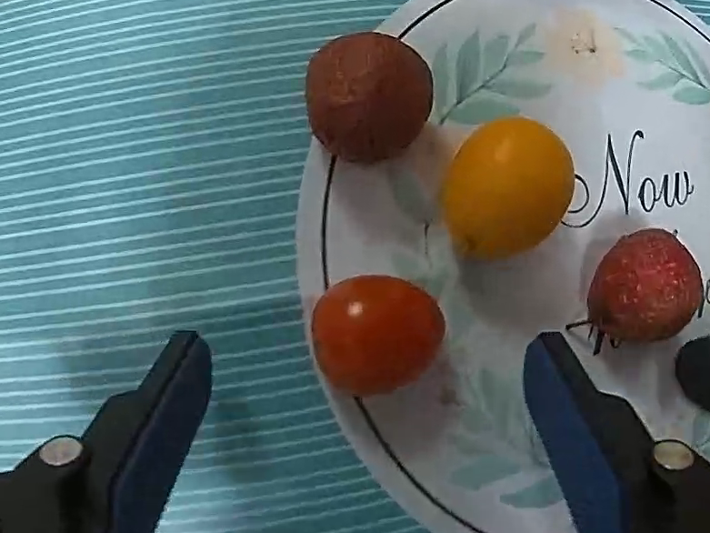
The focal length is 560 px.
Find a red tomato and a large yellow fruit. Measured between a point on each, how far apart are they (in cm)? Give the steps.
Red tomato: pixel (375, 327), depth: about 11.7 cm
Large yellow fruit: pixel (507, 192), depth: about 12.5 cm
Offset in the image plane: about 4.2 cm
Depth offset = 12.5 - 11.7 = 0.8 cm
Straight-line distance = sqrt(offset in the image plane^2 + depth offset^2) = sqrt(4.2^2 + 0.8^2) = 4.3 cm
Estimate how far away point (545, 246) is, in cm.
15.1
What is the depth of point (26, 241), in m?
0.131
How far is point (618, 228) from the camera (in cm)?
15.6
